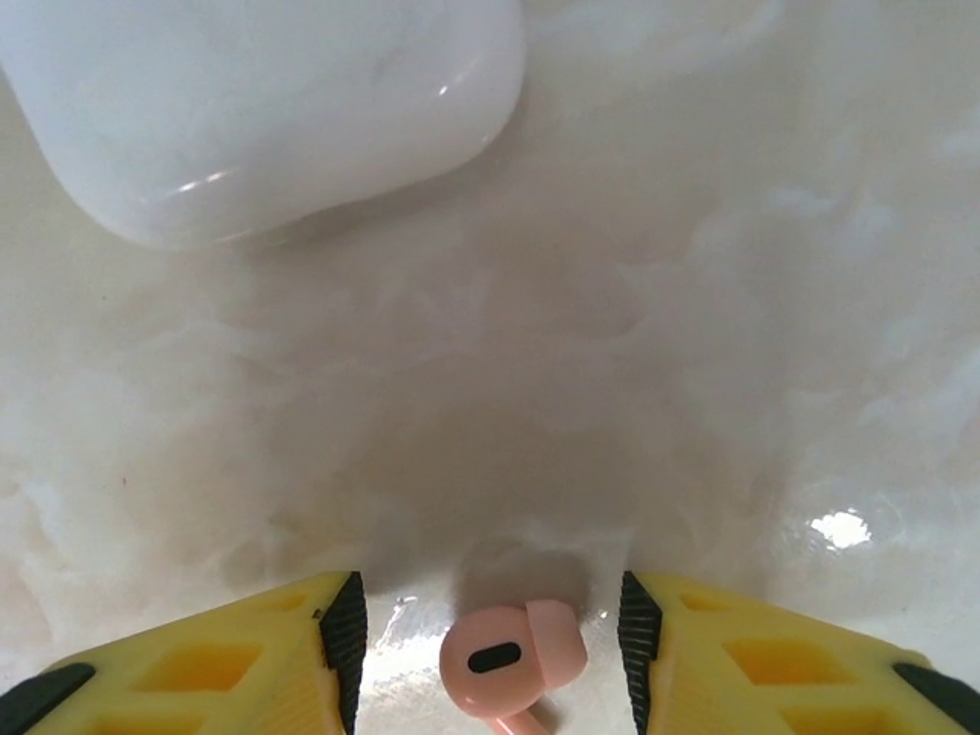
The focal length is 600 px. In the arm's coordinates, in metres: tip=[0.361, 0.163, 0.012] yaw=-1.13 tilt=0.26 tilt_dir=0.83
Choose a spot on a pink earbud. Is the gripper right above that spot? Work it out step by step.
Pink earbud: at (513, 659)
Spot straight below the gripper: (495, 593)
Offset right in the image: about 0.003 m
Offset up in the image: about -0.008 m
Image right, in the arm's axes = (cos(yaw), sin(yaw)) = (cos(-1.13), sin(-1.13)) = (0.427, -0.904)
Image up, in the arm's axes = (-sin(yaw), cos(yaw)) = (0.904, 0.427)
Move = offset right * image right + offset up * image up = 0.003 * (0.427, -0.904) + (-0.008) * (0.904, 0.427) = (-0.006, -0.006) m
Target = tip + move = (0.361, 0.163) + (-0.006, -0.006) = (0.355, 0.157) m
Distance to move = sqrt((-0.006)^2 + (-0.006)^2) = 0.008 m
Lined up (within 0.02 m)? 0.008 < 0.02, so yes
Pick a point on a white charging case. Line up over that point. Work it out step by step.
White charging case: at (261, 107)
Spot straight below the gripper: (495, 593)
Offset right in the image: about -0.024 m
Offset up in the image: about 0.069 m
Image right, in the arm's axes = (cos(yaw), sin(yaw)) = (cos(-1.13), sin(-1.13)) = (0.427, -0.904)
Image up, in the arm's axes = (-sin(yaw), cos(yaw)) = (0.904, 0.427)
Move = offset right * image right + offset up * image up = -0.024 * (0.427, -0.904) + 0.069 * (0.904, 0.427) = (0.052, 0.051) m
Target = tip + move = (0.361, 0.163) + (0.052, 0.051) = (0.413, 0.214) m
Distance to move = sqrt(0.052^2 + 0.051^2) = 0.073 m
Lined up already (within 0.02 m)? 0.073 >= 0.02, so no
